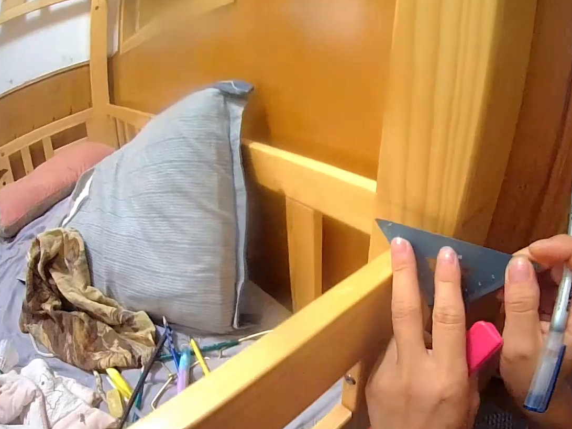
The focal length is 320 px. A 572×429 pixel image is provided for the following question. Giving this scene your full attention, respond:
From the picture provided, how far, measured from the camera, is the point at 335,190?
382mm

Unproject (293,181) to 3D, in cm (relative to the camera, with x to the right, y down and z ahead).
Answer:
(0.9, -4.4, 43.6)

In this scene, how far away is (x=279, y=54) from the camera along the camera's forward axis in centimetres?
46.7

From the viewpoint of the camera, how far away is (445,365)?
0.147 m

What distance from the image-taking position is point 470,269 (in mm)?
177

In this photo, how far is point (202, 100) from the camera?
1.600 feet

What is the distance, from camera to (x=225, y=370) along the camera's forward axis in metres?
0.142

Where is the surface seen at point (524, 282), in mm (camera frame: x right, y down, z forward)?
(132, 36, 142)

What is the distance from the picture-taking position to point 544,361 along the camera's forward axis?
0.383 feet

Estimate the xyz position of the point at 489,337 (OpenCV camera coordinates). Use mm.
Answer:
(116, 72, 151)

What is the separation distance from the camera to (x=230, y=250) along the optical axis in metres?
0.485

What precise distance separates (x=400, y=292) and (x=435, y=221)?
0.056 m

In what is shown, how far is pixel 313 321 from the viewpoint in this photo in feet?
0.552
